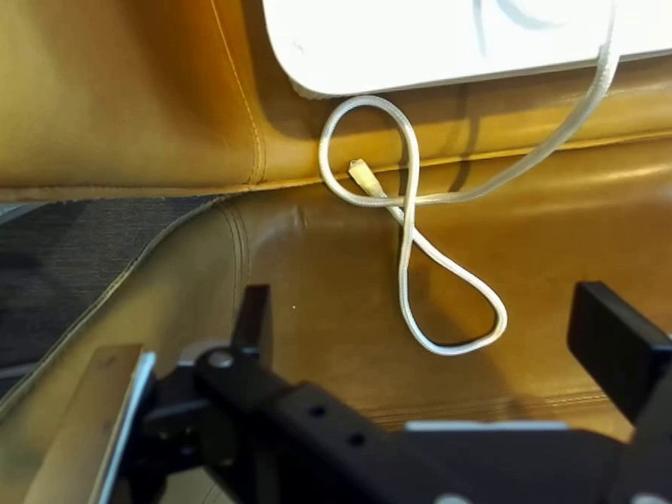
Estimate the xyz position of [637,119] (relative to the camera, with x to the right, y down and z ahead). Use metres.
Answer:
(0.213, -0.094, 0.393)

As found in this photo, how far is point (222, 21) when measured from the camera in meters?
0.347

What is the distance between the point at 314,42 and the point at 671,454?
34.3 centimetres

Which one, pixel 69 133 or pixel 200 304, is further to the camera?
pixel 200 304

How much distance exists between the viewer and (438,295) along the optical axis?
43.0cm

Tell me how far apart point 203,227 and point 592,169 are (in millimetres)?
283

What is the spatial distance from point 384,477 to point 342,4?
1.152 ft

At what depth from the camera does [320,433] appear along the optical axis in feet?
0.289

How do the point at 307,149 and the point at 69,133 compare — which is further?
the point at 307,149

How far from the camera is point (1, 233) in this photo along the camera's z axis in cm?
104.6

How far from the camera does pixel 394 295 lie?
0.424m

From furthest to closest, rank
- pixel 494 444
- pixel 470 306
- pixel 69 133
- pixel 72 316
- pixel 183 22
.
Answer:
pixel 72 316, pixel 470 306, pixel 183 22, pixel 69 133, pixel 494 444

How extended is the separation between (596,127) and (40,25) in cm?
36.0

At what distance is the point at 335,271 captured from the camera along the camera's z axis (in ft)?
1.342

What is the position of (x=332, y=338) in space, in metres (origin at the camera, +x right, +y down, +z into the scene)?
(-0.003, 0.067, 0.426)

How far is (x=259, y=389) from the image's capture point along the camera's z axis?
0.106 metres

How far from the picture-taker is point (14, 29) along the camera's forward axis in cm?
14.5
